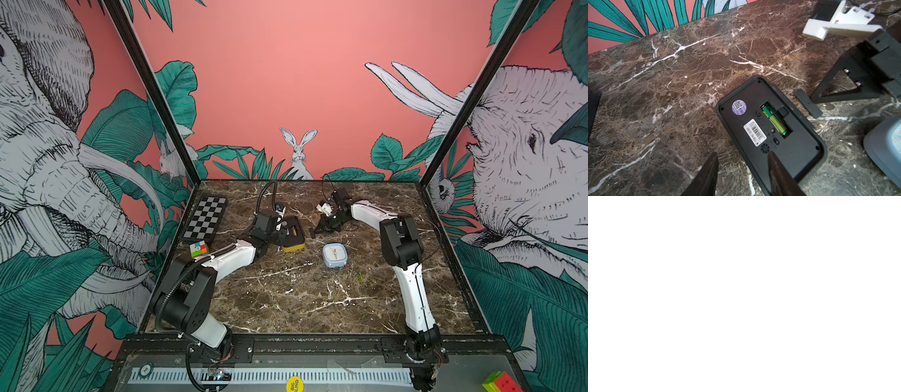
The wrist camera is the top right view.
<question>From the viewpoint of this shot, is the loose cover located at (808, 103) under 4 in away? Write 1 for yes and 0 for no.</question>
<answer>0</answer>
<question>So how far away from us is the worktop located at (673, 85) in this picture?</question>
<answer>About 9.5 in.</answer>
<question>Find the distance between the spot at (827, 27) and the camera.</question>
<answer>About 6.1 in.</answer>
